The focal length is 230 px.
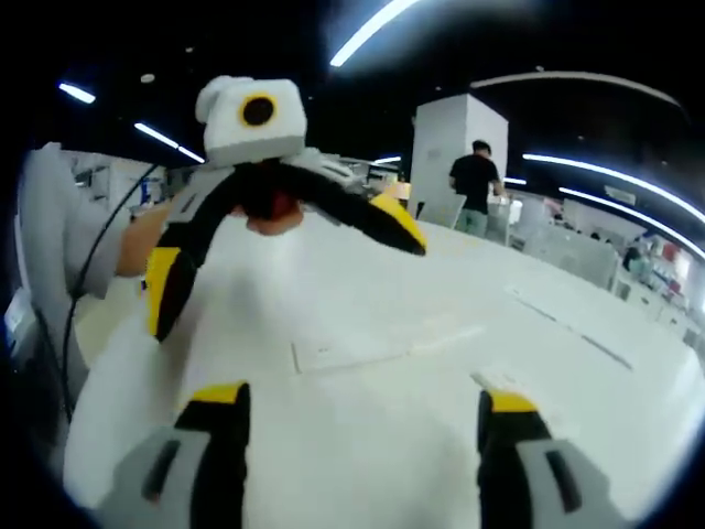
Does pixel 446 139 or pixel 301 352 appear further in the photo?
pixel 446 139

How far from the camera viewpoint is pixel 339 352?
0.191 metres

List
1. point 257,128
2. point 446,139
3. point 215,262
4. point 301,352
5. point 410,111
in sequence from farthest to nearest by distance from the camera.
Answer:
1. point 410,111
2. point 446,139
3. point 215,262
4. point 301,352
5. point 257,128

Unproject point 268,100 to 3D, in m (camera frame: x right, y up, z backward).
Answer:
(-0.062, 0.122, -0.115)

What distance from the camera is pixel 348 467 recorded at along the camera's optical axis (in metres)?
0.093

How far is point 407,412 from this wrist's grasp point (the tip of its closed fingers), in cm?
3.9

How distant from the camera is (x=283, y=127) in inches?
5.44

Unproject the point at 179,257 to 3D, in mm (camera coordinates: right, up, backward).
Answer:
(-92, 11, -92)

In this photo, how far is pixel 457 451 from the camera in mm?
101

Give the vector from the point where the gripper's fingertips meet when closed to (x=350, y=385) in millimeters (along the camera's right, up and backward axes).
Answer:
(-17, -21, -27)

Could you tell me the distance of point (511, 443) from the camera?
0.174 ft

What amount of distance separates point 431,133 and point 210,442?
2.590 meters

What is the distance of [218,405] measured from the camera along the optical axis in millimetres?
75

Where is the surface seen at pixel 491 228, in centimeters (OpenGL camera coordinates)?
(113.0, 42.6, -172.5)

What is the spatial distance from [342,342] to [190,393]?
0.453 feet

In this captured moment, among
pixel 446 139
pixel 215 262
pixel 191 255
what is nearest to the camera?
pixel 191 255

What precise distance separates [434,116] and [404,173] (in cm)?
90.4

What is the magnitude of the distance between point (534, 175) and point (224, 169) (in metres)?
4.562

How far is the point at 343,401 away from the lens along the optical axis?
139 mm

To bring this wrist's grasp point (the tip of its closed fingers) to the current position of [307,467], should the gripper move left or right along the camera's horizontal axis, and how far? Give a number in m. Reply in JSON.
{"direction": "left", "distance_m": 0.038}

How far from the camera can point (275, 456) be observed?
0.093m

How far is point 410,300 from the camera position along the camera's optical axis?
0.299m

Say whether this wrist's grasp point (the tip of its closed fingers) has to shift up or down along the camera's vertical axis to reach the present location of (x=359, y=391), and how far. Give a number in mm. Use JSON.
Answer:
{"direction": "down", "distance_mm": 24}

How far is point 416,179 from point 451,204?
109.5cm

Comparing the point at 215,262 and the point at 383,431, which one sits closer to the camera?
the point at 383,431

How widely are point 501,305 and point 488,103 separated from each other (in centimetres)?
255.1

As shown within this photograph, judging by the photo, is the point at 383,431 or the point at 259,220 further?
the point at 259,220
